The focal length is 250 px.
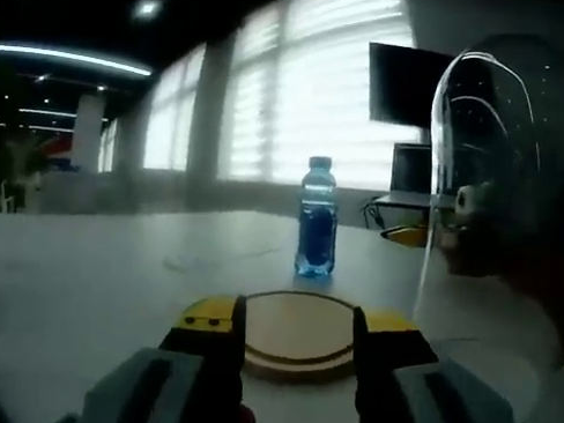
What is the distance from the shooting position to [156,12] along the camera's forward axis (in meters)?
1.907

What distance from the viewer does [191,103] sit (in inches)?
104.48

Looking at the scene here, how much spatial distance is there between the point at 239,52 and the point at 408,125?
2052 millimetres

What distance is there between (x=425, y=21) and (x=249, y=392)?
72.43 inches

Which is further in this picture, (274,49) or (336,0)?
(274,49)

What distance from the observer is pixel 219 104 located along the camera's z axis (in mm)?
2288

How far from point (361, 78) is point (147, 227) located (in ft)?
4.800

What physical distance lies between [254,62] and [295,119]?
84.5 cm

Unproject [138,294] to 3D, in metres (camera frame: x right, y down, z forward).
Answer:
(-0.201, 0.116, 0.282)

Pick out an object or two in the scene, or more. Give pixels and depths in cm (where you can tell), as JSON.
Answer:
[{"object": "white table", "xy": [82, 297]}, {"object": "clear dome cover", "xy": [488, 146]}, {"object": "blue Mizone bottle", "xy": [316, 217], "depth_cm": 40.3}, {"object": "dark monitor", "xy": [402, 84], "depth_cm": 82.6}]

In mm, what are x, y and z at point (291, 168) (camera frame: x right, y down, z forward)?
(68, -308, 1720)

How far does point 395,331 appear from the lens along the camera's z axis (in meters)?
0.082

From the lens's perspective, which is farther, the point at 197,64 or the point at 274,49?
the point at 197,64

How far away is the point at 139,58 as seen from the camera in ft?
9.332

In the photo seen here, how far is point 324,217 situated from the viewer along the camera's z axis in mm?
401

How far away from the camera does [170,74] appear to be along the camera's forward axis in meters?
3.167

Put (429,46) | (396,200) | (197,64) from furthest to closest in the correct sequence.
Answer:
1. (197,64)
2. (429,46)
3. (396,200)

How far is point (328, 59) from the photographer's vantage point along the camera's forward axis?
1.492 m
